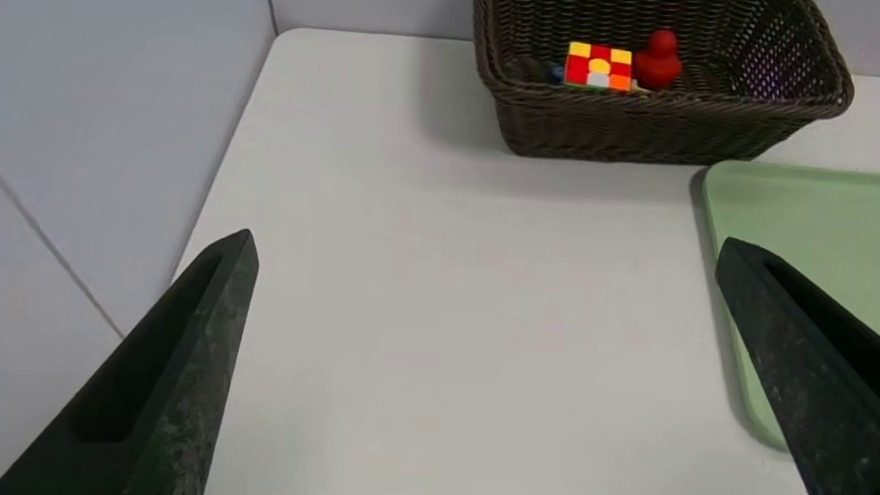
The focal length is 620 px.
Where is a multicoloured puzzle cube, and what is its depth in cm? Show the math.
Position in the image: (597, 63)
Endpoints: (566, 62), (631, 71)
Size in pixels = sqrt((631 - 566)^2 + (71 - 62)^2) = 66 px
Actual size ≈ 5.6 cm
Distance from the camera = focal length * actual size / size in pixels = 620 * 5.6 / 66 = 52.6 cm
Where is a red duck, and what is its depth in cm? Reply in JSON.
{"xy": [656, 63], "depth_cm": 58.8}
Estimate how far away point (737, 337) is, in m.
0.45
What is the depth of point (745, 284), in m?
0.11
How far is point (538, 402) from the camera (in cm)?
42.8
